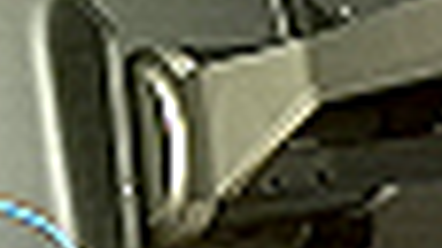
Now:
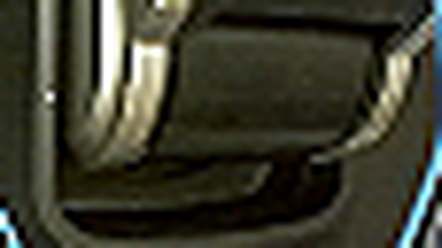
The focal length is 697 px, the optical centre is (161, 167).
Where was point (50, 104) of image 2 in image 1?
[129, 197]
